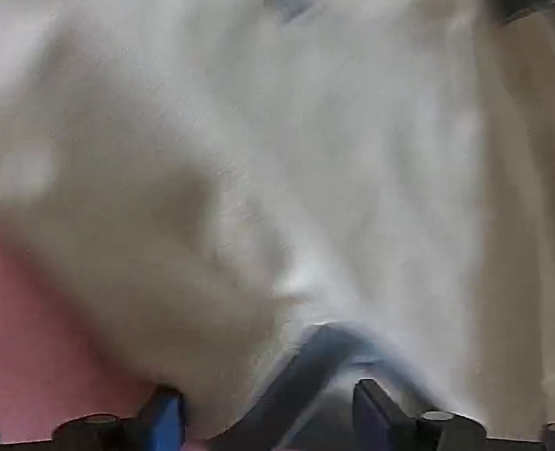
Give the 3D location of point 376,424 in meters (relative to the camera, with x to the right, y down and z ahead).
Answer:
(0.020, 0.040, 0.111)

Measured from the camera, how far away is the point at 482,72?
1.301 feet

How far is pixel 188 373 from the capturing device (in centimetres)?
16.3

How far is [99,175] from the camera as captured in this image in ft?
0.54

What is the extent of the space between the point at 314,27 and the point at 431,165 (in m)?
0.10

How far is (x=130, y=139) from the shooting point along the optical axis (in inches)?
6.69

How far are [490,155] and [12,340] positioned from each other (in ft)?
1.05

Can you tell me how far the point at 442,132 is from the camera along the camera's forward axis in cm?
32.2

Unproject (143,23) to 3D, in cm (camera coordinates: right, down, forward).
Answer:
(-4.5, -6.9, 18.5)

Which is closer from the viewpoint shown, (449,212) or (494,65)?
(449,212)

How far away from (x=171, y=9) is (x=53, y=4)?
50 millimetres

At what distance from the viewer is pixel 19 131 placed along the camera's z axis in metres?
0.15

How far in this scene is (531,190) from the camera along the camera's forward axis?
0.40 metres

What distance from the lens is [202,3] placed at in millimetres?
211

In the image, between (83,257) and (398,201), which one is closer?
(83,257)

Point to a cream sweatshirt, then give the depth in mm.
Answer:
[198, 60], 203 mm

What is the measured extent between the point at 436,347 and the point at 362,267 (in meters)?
0.07

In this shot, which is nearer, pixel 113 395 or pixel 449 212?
pixel 113 395
